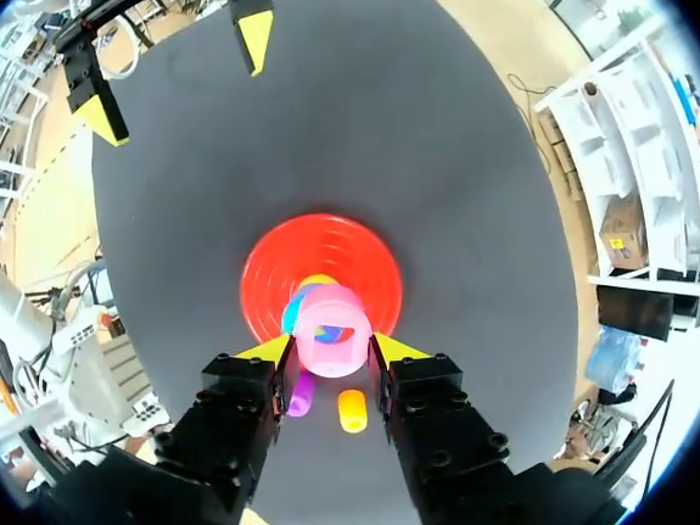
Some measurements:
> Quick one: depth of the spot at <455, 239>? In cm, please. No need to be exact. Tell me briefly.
Looks like 29 cm.
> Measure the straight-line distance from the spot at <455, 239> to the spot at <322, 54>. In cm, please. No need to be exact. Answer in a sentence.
That's roughly 30 cm.
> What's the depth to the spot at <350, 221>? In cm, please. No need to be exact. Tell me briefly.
26 cm from the camera.
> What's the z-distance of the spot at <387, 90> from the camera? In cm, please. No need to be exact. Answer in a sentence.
It's about 27 cm away.
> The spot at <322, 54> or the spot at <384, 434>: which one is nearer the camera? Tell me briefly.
Should be the spot at <322, 54>.
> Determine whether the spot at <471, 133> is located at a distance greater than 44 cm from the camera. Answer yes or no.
no
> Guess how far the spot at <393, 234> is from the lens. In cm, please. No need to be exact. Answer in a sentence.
The spot at <393, 234> sits about 28 cm away.
